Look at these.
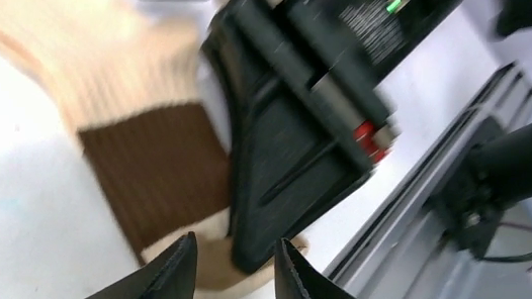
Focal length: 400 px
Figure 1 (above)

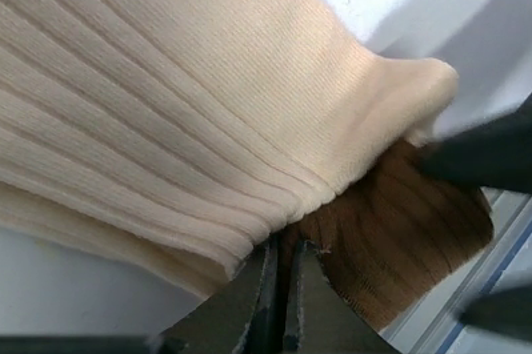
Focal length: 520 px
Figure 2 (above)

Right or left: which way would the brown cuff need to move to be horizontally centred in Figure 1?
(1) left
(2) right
2
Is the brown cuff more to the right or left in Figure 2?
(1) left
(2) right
2
